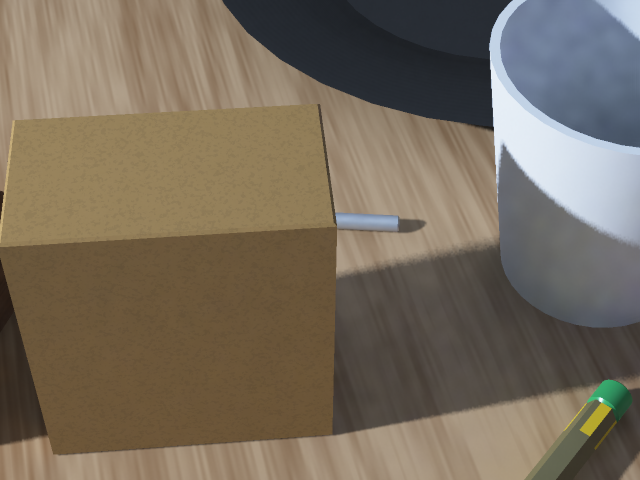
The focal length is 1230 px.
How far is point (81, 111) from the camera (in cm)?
47.2
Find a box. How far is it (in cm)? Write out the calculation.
Position in the image: (174, 275)
Endpoints: (8, 288), (335, 270)
Apparent span = √((335 − 8)² + (288 − 270)²) = 327 px
Actual span ≈ 8.3 cm
Depth = focal length × actual span ÷ apparent span = 1230 × 8.3 ÷ 327 = 31.2 cm
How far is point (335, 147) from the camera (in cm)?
45.9
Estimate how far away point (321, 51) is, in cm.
47.8
